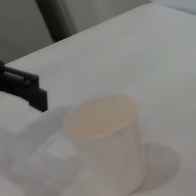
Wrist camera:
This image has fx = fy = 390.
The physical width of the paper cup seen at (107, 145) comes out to 2.5 in.
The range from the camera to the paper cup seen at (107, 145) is 13.5 in.
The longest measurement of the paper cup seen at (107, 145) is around 3.8 in.
